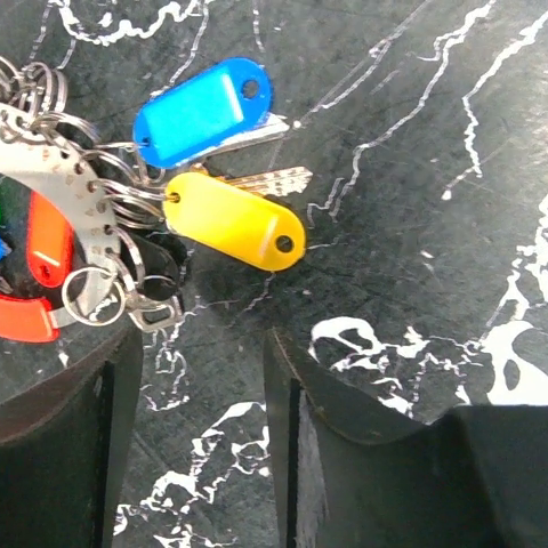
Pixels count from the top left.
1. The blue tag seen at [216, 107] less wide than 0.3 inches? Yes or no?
no
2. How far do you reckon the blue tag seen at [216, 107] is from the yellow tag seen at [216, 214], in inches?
roughly 1.3 inches
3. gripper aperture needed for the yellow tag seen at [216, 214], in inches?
roughly 0.8 inches
